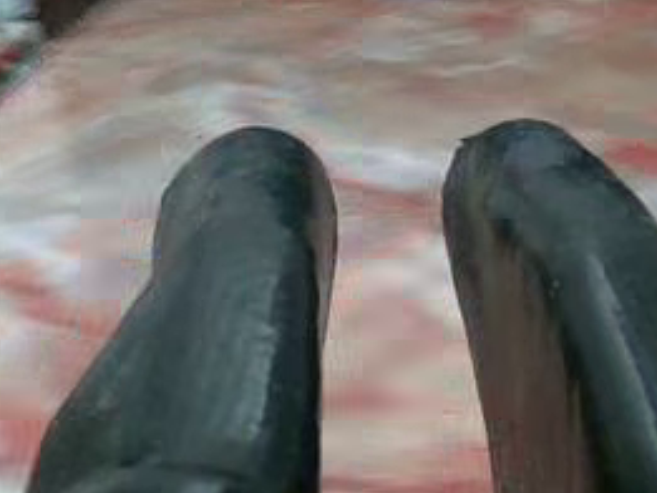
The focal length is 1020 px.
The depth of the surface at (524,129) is four inches.
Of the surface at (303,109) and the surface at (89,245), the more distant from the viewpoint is the surface at (303,109).
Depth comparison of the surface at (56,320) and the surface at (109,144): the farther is the surface at (109,144).
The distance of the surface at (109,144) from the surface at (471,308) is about twenty-one inches.
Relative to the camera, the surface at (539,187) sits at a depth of three inches.
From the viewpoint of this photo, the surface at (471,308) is four inches away.
